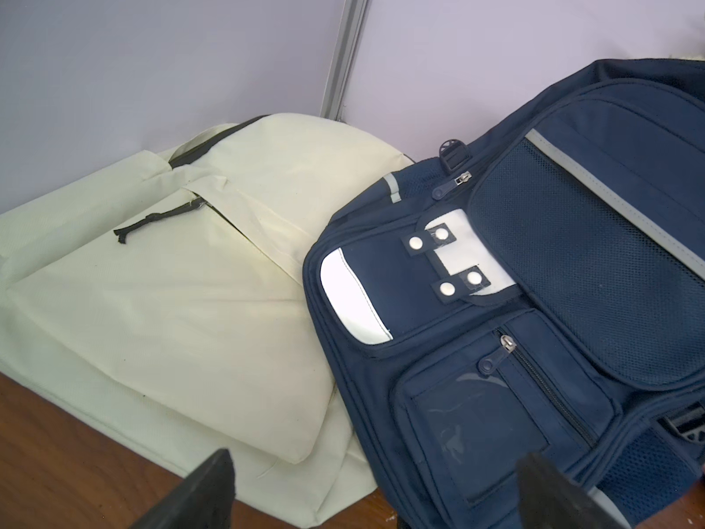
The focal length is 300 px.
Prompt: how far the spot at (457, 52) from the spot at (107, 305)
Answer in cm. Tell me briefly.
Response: Roughly 54.2 cm.

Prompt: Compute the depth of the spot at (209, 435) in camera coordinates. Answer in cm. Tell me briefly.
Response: 21.2 cm, roughly.

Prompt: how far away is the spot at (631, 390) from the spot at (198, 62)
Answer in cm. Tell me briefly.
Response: Roughly 46.1 cm.

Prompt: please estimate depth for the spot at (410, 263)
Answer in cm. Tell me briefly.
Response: It's about 25.4 cm away.

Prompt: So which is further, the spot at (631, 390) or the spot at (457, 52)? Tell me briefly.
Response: The spot at (457, 52).

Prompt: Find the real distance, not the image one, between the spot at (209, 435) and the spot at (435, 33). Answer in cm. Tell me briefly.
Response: Around 57.2 cm, point to point.

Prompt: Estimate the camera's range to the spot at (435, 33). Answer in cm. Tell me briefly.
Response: 46.7 cm or so.

